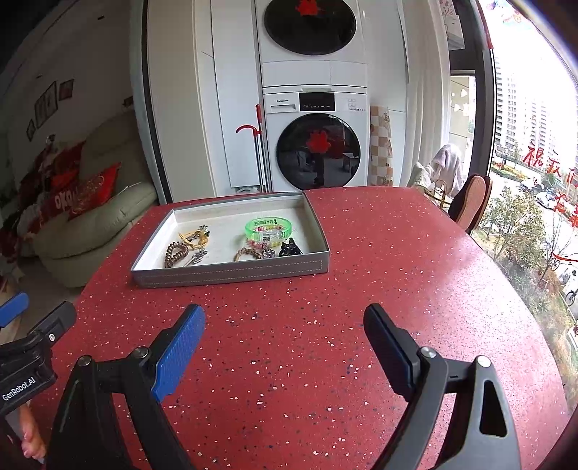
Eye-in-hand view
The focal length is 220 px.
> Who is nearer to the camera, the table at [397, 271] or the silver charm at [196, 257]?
The table.
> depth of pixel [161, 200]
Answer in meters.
Approx. 1.084 meters.
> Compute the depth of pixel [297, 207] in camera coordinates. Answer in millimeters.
Approx. 453 millimeters.
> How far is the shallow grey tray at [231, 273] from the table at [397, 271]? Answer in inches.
Approx. 9.0 inches.
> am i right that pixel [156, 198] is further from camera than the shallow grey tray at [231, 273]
Yep.
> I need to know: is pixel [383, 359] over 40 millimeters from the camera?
Yep.
